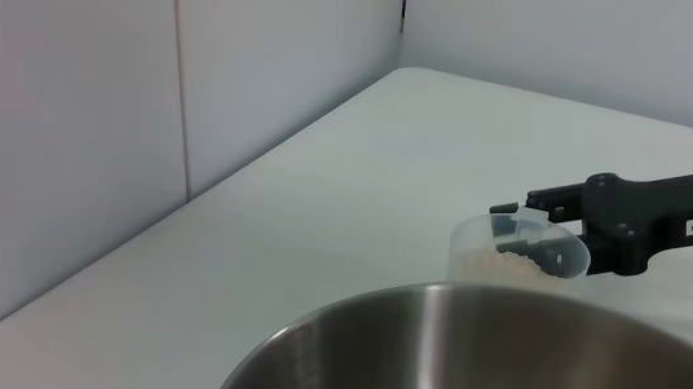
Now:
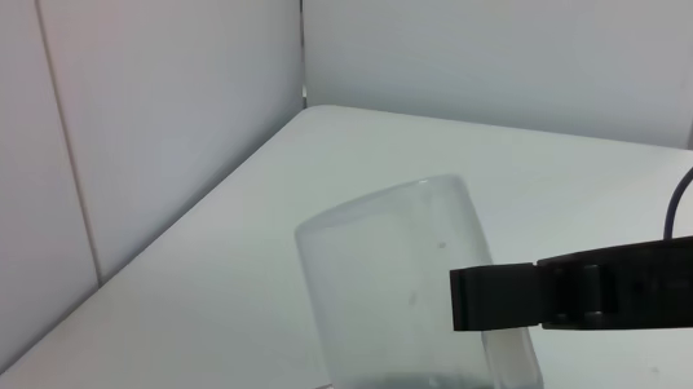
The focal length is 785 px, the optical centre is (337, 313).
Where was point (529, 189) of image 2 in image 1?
[617, 164]
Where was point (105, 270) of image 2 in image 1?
[194, 187]
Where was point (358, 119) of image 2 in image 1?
[450, 83]
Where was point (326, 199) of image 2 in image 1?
[413, 151]
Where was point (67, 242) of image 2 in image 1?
[167, 151]
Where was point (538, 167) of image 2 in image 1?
[628, 145]
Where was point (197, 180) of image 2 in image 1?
[289, 118]
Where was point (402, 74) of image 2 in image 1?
[500, 43]
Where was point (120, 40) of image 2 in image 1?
out of view
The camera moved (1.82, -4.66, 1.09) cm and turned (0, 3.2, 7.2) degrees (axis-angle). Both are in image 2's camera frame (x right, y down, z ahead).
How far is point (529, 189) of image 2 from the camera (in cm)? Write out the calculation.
In image 1: (617, 164)
Lens distortion: small
With the camera's turn undone = (617, 164) rotated by (0, -3.2, -7.2) degrees = (548, 136)
Shift in y = 136 − 189 = -53 px
Pixels from centre = 136 − 313 = -177 px
Depth = (focal length × move down − pixels from centre × move ahead) / shift = (785 × (-4.66) − (-177) × 1.09) / (-53) = (-3658.1 − (-192.93)) / (-53) = -3465.17 / (-53) = 65.4 cm
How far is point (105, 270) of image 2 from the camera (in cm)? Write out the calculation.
In image 1: (194, 187)
Lens distortion: small
With the camera's turn undone = (194, 187) rotated by (0, -3.2, -7.2) degrees = (133, 207)
Shift in y = 207 − 270 = -63 px
Pixels from centre = 207 − 313 = -106 px
Depth = (focal length × move down − pixels from centre × move ahead) / shift = (785 × (-4.66) − (-106) × 1.09) / (-63) = (-3658.1 − (-115.54)) / (-63) = -3542.56 / (-63) = 56.2 cm
